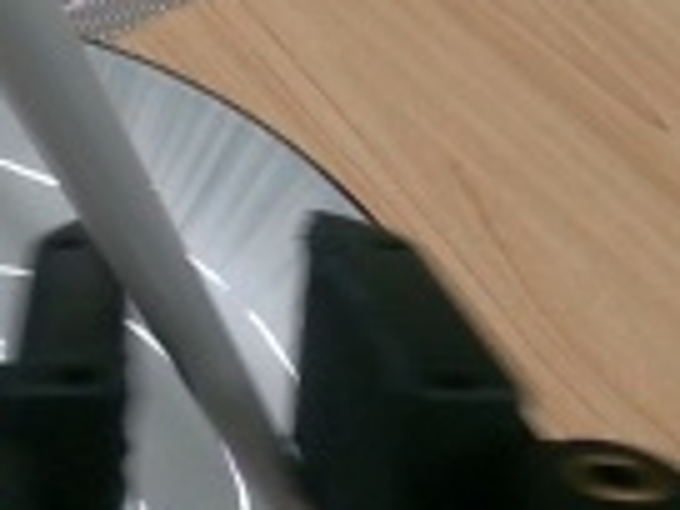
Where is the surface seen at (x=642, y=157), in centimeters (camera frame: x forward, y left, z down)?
(28.1, -7.0, -2.3)

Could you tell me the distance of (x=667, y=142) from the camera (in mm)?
287

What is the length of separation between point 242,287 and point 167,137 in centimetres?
3.0

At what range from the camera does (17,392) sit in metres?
0.074

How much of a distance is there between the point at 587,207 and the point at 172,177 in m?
0.111

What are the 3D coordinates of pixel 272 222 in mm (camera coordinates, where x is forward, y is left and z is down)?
(194, 13, -6)

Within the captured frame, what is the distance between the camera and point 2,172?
19.2cm

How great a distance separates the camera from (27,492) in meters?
0.068

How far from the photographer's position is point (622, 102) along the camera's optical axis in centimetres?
29.0

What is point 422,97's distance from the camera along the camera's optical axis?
0.268 meters

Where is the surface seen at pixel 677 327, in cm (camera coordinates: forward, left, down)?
(25.7, -7.1, 1.6)

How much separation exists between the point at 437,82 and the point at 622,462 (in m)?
0.202

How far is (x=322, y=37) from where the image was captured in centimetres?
26.7

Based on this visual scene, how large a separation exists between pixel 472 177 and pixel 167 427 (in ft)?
0.344

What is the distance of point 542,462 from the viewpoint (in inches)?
3.07

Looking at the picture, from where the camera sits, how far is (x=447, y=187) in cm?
25.5

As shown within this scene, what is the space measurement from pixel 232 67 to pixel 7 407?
0.187 meters

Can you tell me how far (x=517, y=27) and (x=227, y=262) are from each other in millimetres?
129
